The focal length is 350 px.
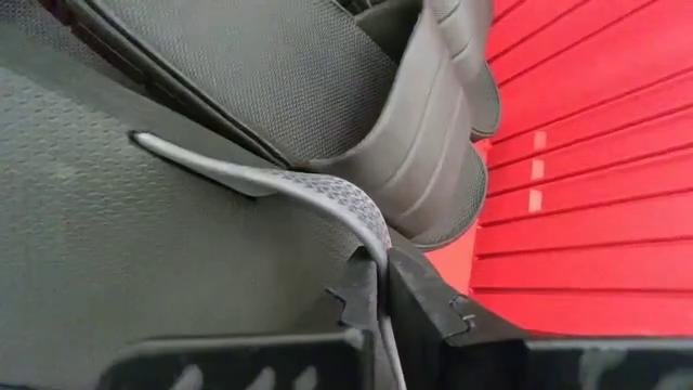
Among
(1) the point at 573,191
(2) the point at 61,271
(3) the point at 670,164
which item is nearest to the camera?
(2) the point at 61,271

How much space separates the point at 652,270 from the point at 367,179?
19.2cm

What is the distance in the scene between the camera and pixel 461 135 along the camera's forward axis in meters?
0.182

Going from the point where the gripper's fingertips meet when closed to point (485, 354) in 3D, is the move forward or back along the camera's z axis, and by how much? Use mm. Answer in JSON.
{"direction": "back", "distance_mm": 64}

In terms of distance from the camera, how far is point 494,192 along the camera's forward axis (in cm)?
33.0

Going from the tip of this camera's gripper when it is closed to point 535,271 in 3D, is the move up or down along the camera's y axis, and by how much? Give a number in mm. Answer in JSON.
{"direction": "down", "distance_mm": 36}

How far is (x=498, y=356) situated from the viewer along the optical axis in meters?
0.043

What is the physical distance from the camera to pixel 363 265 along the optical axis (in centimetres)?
9.0

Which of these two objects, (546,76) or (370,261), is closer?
(370,261)

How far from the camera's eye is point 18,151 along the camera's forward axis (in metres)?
0.086

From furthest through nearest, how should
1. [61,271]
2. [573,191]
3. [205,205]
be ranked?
[573,191]
[205,205]
[61,271]

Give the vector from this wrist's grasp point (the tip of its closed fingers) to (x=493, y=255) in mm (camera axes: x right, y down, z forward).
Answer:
(115, 30, 193)

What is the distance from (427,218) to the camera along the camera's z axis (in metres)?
0.175

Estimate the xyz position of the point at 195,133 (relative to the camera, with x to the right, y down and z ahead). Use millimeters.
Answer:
(-48, -20, 108)

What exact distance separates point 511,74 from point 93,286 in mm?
349

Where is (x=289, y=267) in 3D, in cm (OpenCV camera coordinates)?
(-2.2, 2.5, 12.8)

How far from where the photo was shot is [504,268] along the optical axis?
11.32 inches

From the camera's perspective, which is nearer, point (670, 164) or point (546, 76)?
point (670, 164)

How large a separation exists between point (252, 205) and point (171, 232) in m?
0.027

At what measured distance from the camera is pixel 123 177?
9.9cm

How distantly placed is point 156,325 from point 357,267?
0.215ft

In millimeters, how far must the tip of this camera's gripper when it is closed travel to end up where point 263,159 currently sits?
51

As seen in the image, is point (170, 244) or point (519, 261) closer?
point (170, 244)

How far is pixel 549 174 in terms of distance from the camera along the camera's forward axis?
11.37 inches

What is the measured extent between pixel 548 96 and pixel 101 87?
0.339 metres

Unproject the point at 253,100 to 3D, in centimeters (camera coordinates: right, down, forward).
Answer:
(-3.2, -3.3, 11.9)

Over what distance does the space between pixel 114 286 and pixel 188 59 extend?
70mm
